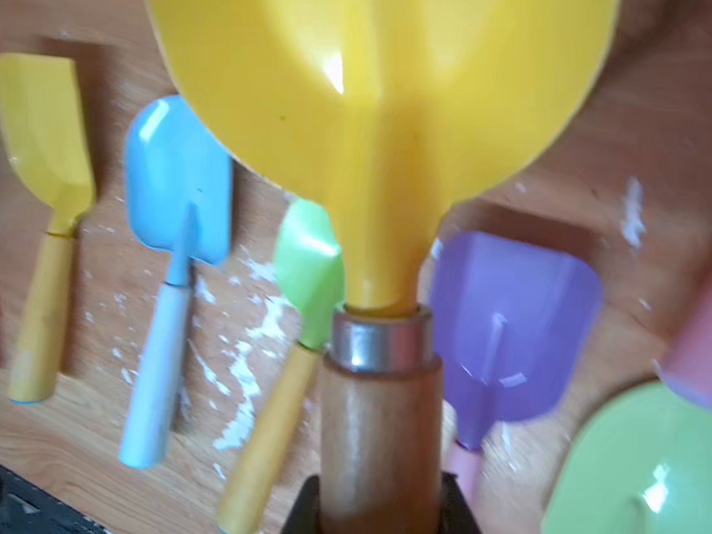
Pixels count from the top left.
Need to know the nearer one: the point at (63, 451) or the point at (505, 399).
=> point at (505, 399)
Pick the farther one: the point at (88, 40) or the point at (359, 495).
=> point at (88, 40)
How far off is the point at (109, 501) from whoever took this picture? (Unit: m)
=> 0.321
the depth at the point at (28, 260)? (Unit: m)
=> 0.319
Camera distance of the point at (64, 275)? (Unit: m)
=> 0.294
